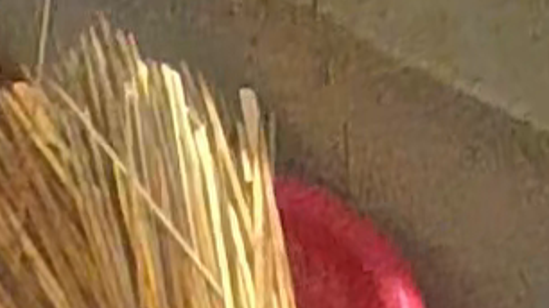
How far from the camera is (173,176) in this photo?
0.78m

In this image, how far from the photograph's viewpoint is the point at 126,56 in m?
0.85

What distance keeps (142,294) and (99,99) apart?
0.502 feet

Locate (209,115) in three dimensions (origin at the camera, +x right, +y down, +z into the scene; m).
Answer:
(-0.044, -0.026, 0.789)

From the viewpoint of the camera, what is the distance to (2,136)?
816mm

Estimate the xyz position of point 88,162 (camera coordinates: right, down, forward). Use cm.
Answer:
(-12.1, 0.6, 78.0)

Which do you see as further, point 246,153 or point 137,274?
point 246,153

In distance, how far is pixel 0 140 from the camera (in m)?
0.81

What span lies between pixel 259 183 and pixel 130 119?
0.10 meters

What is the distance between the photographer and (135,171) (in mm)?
764

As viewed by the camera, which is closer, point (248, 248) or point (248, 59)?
point (248, 248)

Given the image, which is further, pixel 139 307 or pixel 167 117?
pixel 167 117

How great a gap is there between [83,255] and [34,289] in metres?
0.04

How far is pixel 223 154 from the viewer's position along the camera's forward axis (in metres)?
0.80

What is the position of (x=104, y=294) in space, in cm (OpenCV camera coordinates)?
(-10.7, 9.0, 75.0)

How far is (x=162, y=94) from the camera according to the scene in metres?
0.82

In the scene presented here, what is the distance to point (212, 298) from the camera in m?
0.72

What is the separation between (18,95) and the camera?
823 mm

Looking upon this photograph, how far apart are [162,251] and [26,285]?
0.10m

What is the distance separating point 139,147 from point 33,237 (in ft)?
0.33

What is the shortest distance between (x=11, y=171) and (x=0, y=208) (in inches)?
1.10
